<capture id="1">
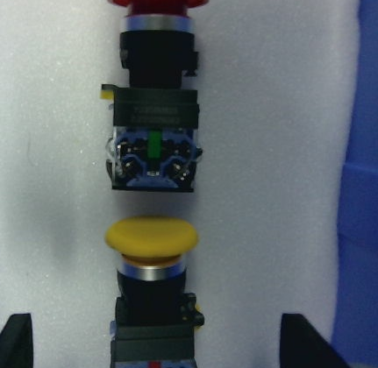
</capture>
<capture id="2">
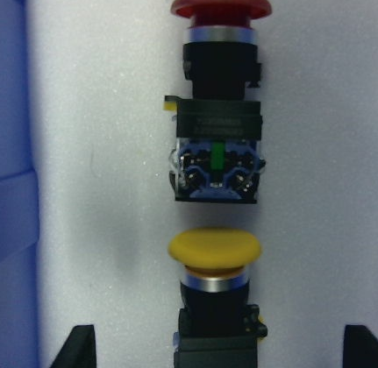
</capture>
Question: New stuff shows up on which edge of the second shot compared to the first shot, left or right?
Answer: left

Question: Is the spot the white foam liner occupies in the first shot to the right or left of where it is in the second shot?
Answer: left

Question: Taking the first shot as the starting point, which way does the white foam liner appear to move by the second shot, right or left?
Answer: right

